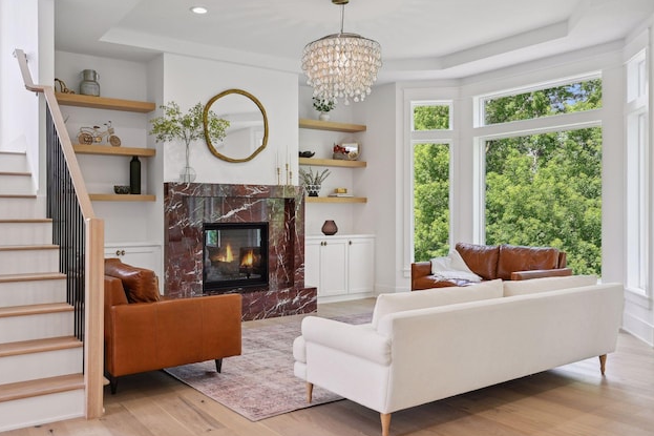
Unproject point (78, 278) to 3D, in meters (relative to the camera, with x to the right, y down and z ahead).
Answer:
(-1.56, 0.38, 3.72)

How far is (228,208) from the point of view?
7.03m

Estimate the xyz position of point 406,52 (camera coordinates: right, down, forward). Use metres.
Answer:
(0.98, -2.05, 7.33)

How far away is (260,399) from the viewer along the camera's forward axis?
3915 millimetres

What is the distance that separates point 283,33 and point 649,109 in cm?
375

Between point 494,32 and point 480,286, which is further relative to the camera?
point 494,32

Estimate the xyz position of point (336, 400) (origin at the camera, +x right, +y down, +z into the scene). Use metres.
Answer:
(0.06, 1.20, 3.90)

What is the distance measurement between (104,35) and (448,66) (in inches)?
161

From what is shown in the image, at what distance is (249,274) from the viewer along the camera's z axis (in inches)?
289

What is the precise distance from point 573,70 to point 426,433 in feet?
16.6

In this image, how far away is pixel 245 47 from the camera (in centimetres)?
700

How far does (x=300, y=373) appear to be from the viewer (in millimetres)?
3862

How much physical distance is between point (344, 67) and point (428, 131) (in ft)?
11.5

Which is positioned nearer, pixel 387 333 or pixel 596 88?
pixel 387 333

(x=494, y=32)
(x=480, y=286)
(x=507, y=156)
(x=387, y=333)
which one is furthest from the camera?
(x=507, y=156)

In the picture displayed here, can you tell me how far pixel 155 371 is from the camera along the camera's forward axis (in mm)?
4683

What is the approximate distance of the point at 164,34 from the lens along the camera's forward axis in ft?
21.3

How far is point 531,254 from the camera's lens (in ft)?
21.0

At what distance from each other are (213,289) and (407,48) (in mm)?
3689

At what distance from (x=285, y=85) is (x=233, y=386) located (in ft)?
14.5

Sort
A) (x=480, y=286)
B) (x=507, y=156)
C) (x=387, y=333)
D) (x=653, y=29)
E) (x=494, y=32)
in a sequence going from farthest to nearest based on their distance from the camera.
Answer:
(x=507, y=156), (x=494, y=32), (x=653, y=29), (x=480, y=286), (x=387, y=333)

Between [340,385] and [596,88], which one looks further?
[596,88]

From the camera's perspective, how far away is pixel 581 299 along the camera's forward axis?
14.1 ft
